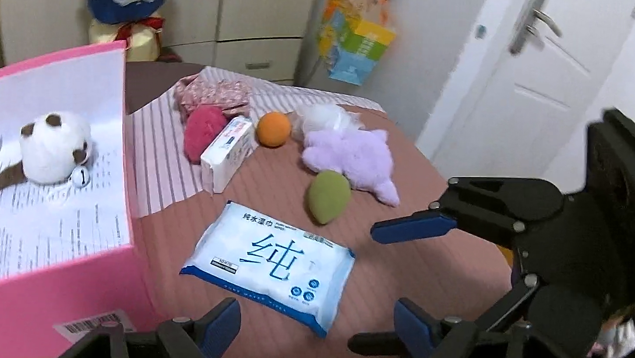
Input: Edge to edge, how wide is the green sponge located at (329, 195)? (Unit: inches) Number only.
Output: 1.7
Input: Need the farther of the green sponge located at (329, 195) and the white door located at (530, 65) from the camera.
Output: white door
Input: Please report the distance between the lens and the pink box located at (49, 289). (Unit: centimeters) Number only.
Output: 11.8
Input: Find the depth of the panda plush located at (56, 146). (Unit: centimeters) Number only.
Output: 22.5
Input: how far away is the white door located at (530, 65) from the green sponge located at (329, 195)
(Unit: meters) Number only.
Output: 0.825
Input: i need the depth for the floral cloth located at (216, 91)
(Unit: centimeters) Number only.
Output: 32.3
